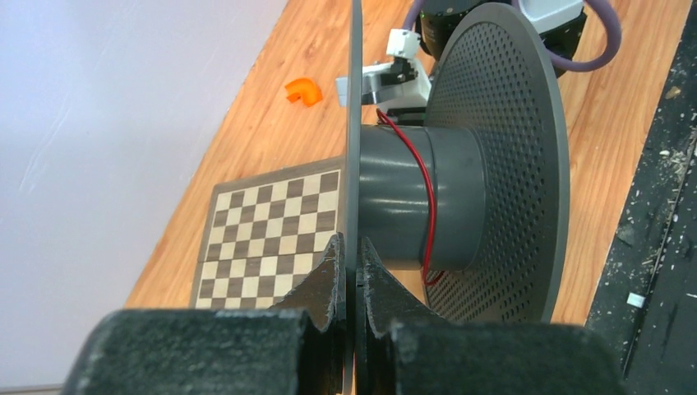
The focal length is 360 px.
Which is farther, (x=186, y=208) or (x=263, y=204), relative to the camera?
(x=186, y=208)

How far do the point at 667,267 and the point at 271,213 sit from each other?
476mm

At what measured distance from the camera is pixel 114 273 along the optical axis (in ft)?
2.17

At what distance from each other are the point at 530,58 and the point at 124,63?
670 mm

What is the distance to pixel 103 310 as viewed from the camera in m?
0.66

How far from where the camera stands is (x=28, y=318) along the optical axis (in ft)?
1.89

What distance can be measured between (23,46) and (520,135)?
664mm

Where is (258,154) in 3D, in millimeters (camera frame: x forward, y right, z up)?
(655, -178, 86)

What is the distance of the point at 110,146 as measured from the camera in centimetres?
60.4

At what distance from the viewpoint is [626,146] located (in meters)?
0.37

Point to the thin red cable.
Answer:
(429, 189)

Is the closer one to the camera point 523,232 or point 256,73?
point 523,232

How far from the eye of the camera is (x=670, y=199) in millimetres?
352

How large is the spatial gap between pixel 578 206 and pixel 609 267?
67 millimetres

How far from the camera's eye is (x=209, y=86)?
2.333ft

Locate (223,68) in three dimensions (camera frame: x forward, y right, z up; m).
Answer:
(0.724, -0.270, 0.271)

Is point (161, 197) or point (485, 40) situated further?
point (161, 197)

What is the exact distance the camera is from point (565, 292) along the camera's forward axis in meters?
0.35
